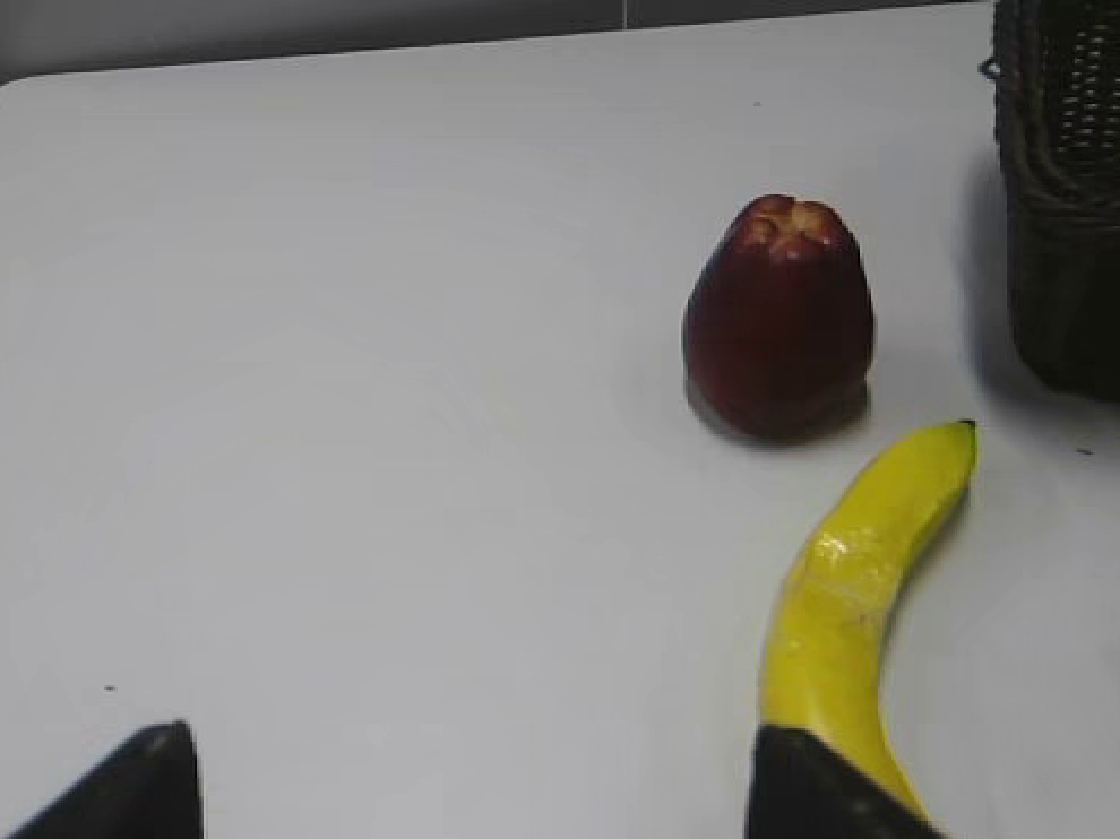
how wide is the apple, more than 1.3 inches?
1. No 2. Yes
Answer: 2
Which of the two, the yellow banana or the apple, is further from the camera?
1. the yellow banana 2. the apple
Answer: 2
